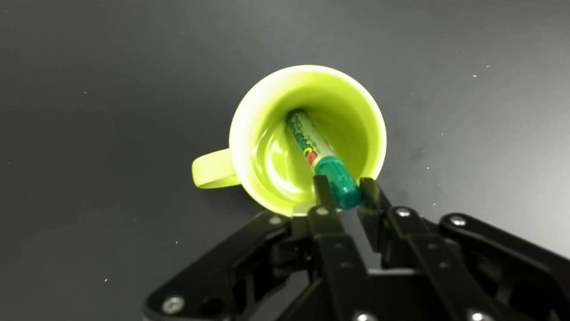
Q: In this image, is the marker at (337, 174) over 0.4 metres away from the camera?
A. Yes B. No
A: B
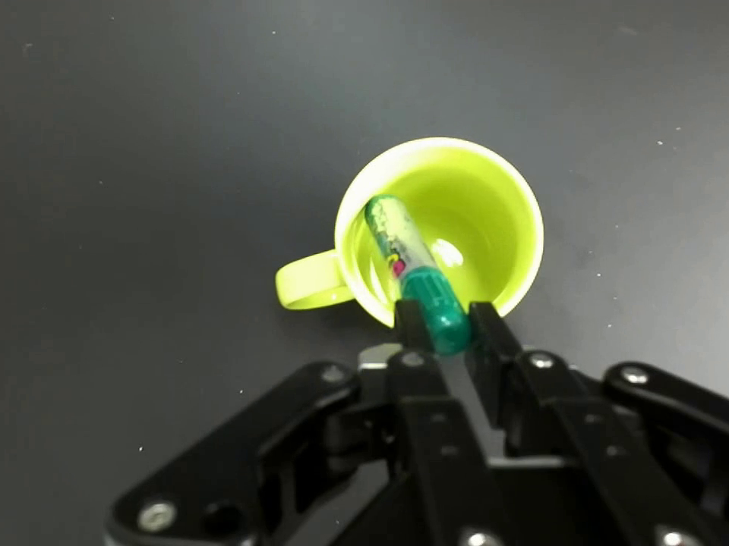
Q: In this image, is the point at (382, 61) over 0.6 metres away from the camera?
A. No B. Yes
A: A
